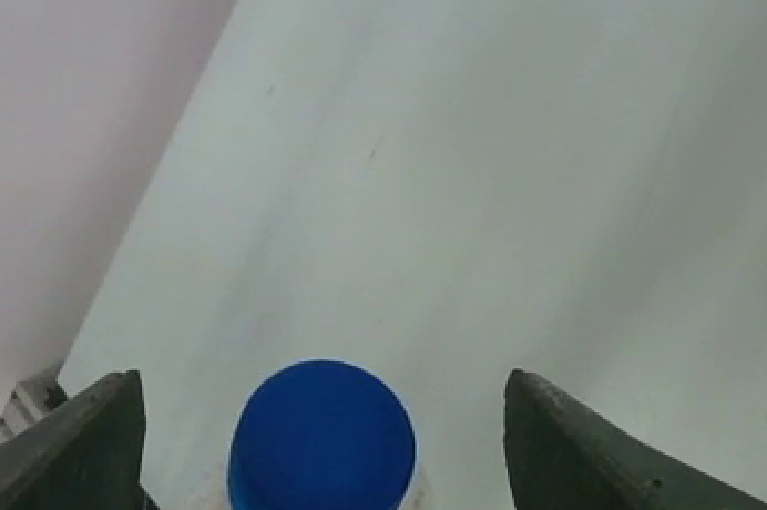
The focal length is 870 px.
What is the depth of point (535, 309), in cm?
49.2
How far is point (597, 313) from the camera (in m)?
0.47
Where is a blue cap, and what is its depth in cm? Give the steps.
Location: (322, 446)
Edges: (237, 423), (400, 505)
Apparent size = √((400 - 237)² + (505 - 423)²) = 182 px
True size ≈ 2.9 cm
Distance from the camera = focal length · true size / apparent size = 870 · 2.9 / 182 = 13.9 cm
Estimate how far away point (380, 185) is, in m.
0.60
